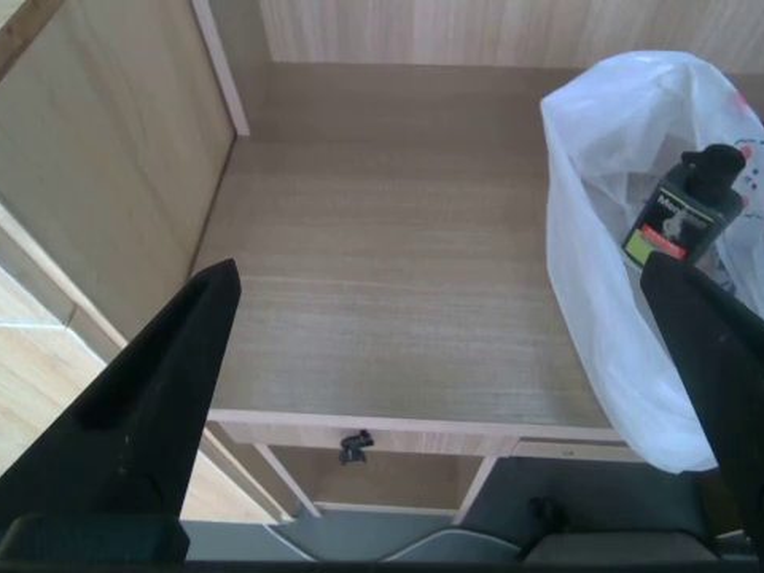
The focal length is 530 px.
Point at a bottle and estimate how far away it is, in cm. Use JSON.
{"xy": [696, 206], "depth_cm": 41.0}
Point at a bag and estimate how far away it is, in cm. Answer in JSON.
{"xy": [653, 105], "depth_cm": 48.7}
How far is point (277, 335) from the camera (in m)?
0.451
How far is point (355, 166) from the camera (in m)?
0.563
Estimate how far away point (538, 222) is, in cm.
52.1
